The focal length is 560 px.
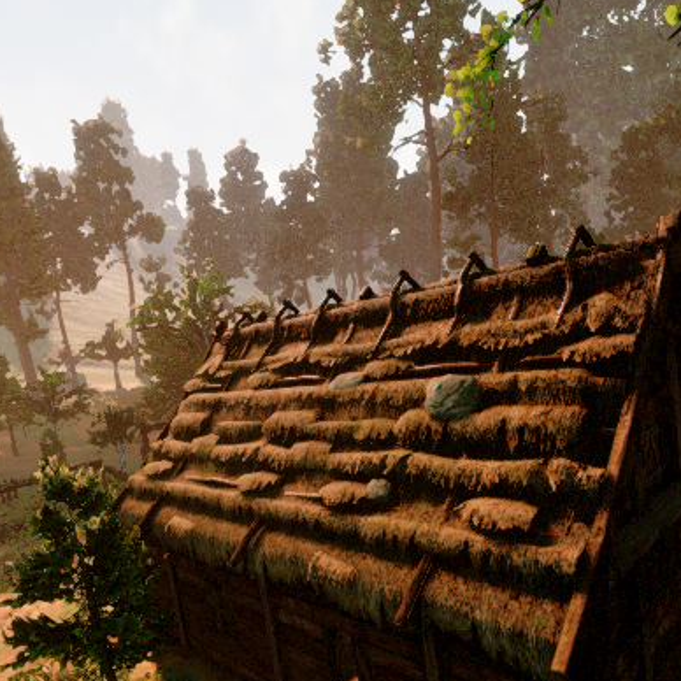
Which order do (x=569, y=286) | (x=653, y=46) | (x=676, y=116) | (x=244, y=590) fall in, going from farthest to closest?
(x=653, y=46), (x=676, y=116), (x=244, y=590), (x=569, y=286)

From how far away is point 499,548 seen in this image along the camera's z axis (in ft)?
22.3

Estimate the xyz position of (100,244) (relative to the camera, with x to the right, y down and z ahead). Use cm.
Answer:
(-2785, -1067, 6667)

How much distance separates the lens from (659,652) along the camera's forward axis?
787 cm

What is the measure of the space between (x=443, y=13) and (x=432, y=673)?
6252cm

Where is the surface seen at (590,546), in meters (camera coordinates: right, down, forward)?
(2.89, 2.40, 6.28)

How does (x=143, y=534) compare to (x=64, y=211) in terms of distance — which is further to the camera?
(x=64, y=211)

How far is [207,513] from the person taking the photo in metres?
11.6

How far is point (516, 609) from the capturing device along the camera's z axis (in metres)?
6.28

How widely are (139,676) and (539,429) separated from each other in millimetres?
11370

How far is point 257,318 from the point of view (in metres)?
15.7

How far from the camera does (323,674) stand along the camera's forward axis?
9.43 m

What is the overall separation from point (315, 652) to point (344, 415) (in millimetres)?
4394

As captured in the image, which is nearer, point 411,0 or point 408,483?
point 408,483

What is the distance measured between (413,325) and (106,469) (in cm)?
2634

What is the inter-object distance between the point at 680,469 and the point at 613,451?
3791 millimetres

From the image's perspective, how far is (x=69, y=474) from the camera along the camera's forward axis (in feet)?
34.7

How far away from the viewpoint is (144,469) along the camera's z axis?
14.3 metres

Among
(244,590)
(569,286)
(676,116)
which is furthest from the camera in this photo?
(676,116)

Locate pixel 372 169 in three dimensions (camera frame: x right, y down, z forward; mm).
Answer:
(3976, -20696, 73360)

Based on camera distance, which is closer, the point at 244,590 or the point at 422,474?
the point at 422,474

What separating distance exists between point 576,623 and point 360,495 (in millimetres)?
3850

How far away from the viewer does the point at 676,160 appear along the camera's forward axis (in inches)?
3058
